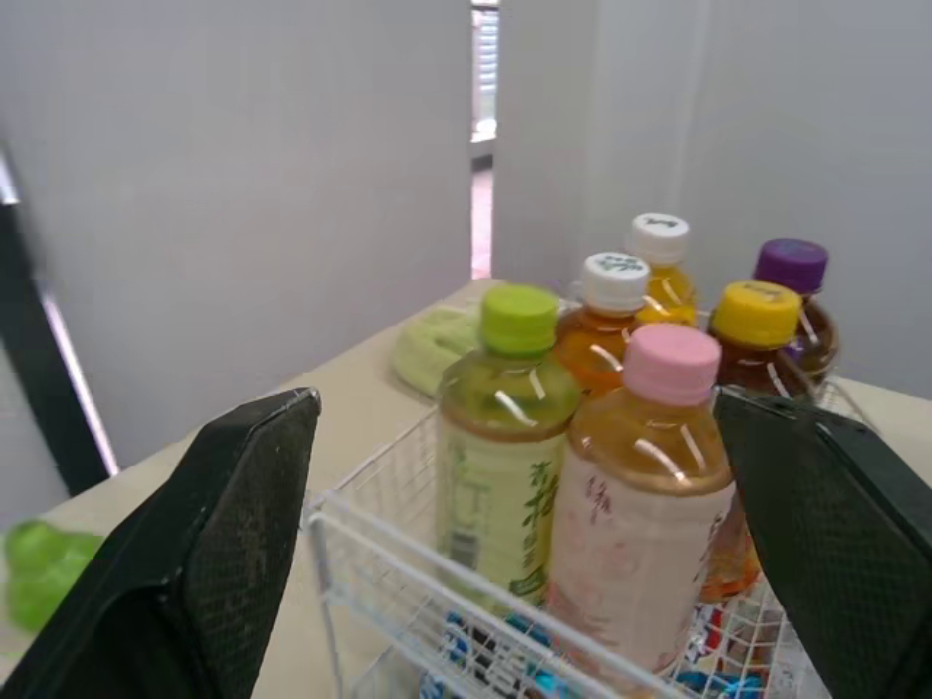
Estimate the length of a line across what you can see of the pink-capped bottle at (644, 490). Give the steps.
True size: about 6.1 cm
Opposite edges: (563, 464), (722, 516)
Size in pixels = sqrt((722 - 563)^2 + (516 - 464)^2) = 167 px
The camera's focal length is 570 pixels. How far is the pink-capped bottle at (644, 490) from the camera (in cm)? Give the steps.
Distance = focal length * true size / size in pixels = 570 * 6.1 / 167 = 20.8 cm
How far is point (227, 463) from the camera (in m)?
0.07
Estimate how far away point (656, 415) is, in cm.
21.0
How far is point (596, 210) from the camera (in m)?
0.97
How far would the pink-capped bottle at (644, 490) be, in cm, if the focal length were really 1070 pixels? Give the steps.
Distance = focal length * true size / size in pixels = 1070 * 6.1 / 167 = 39.1 cm
